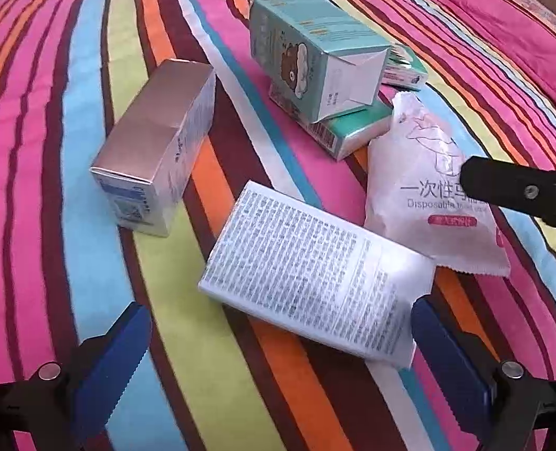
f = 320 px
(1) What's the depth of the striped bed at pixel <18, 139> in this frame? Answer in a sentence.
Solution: The range from the camera to the striped bed at pixel <18, 139> is 16.3cm.
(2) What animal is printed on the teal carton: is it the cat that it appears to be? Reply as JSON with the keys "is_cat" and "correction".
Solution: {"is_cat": false, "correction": "The animal on the teal carton is a brown cartoon bear, not a cat."}
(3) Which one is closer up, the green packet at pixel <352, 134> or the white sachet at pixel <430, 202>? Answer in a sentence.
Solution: In the depth comparison of the green packet at pixel <352, 134> and the white sachet at pixel <430, 202>, the closer one is the white sachet.
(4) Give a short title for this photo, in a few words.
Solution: Small packages on striped fabric
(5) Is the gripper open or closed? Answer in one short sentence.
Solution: The gripper is open.
